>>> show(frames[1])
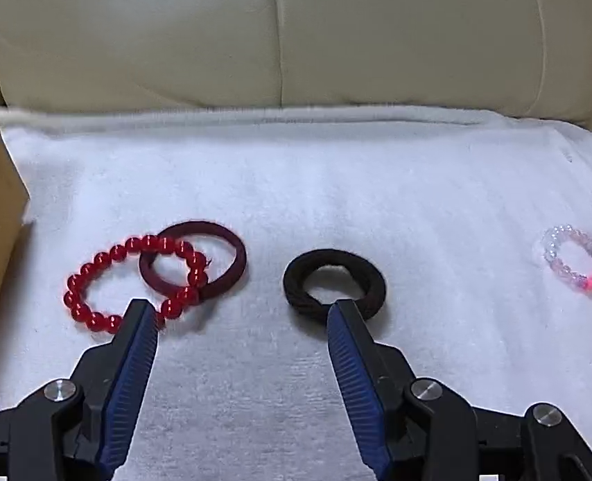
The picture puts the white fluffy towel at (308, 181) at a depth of 27cm.
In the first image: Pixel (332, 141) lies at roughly 30cm from the camera.
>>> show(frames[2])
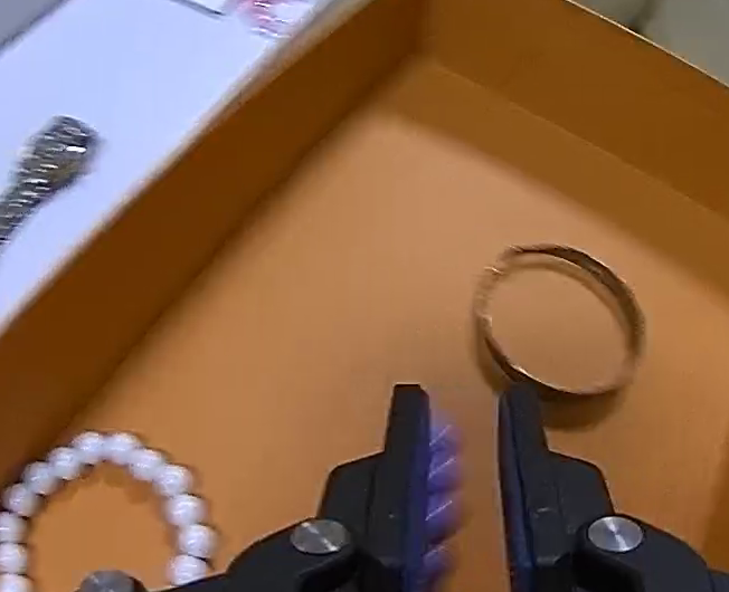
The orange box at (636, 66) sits 26cm from the camera.
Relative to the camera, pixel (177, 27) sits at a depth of 30cm.
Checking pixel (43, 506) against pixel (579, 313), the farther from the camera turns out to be pixel (579, 313).
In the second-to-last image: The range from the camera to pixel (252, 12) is 27cm.
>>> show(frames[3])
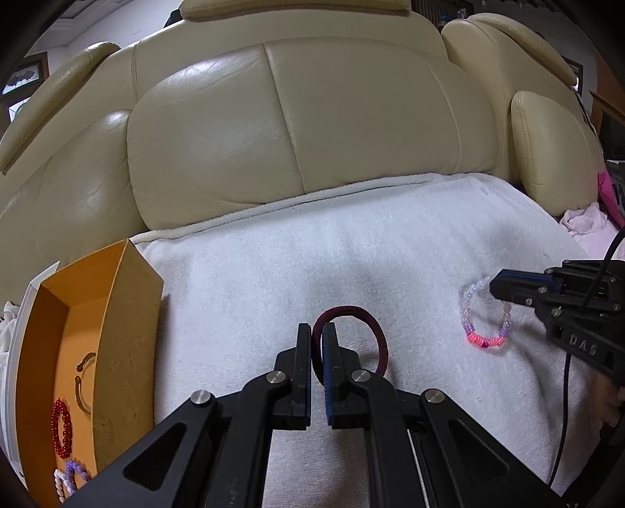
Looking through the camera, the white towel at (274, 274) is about 21cm away.
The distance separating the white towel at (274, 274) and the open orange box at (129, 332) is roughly 13cm.
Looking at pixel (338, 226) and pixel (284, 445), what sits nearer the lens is pixel (284, 445).
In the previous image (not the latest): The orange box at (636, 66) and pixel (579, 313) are 11cm apart.
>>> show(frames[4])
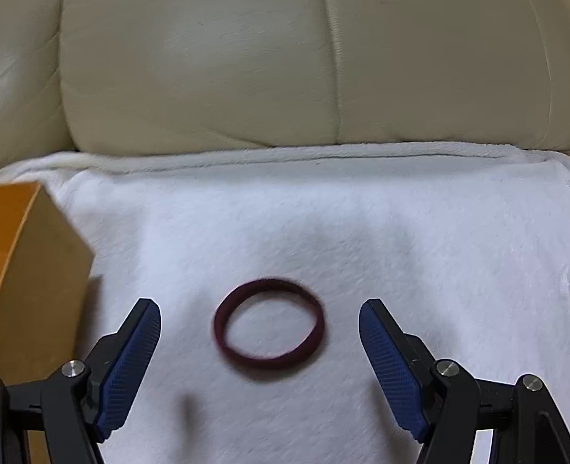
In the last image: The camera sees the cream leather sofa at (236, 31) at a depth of 21cm.
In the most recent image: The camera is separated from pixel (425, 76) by 23cm.
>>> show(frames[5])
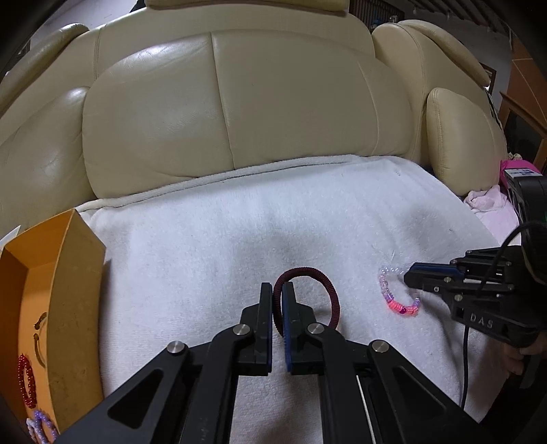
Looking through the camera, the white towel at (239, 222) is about 21cm away.
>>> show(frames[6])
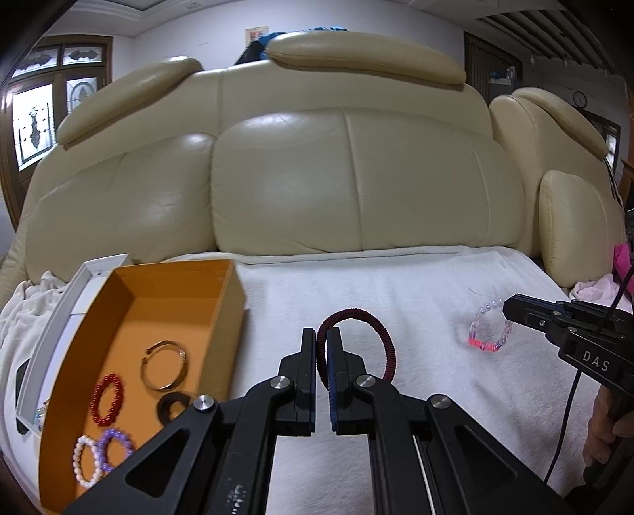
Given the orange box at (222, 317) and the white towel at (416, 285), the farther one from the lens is the white towel.
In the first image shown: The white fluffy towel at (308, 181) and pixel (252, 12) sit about 13cm from each other.
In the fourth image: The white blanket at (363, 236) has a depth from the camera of 19cm.
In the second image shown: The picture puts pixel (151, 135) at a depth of 26cm.
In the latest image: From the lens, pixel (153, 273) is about 27cm away.
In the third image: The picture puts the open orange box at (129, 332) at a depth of 13cm.
